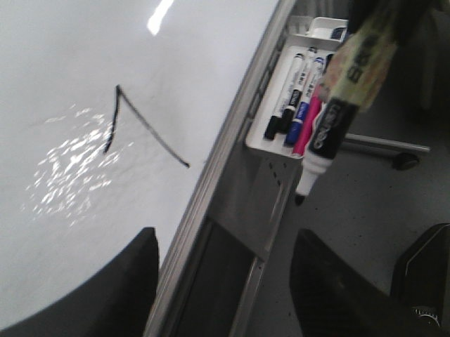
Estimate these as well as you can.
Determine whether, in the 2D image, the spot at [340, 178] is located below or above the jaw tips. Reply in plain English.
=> In the 2D image, the spot at [340, 178] is above the jaw tips.
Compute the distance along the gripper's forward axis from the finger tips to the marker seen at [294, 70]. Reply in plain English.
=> The forward distance from the fingertips along the gripper's axis to the marker seen at [294, 70] is 16.8 inches.
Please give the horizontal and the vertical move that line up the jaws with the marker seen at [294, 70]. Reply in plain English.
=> Getting the TCP in line with the marker seen at [294, 70] takes 4.2 inches right and 0.3 inches up.
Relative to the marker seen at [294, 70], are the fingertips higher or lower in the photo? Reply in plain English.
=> The fingertips are lower in the photo.
